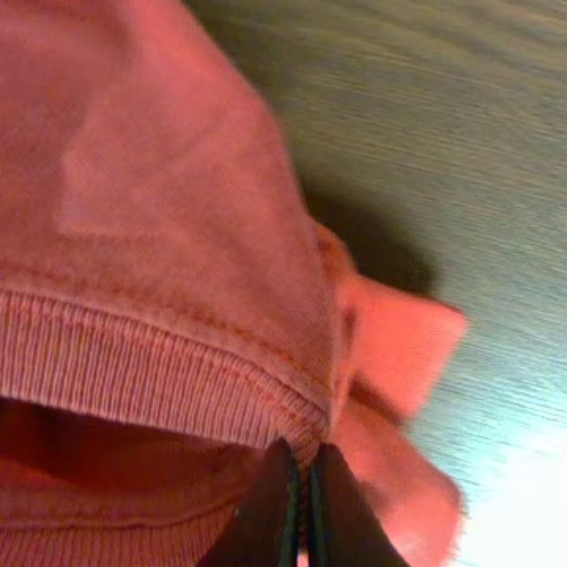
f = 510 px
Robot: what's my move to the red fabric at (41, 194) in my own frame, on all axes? left 52 mm, then up 45 mm, then forward 28 mm
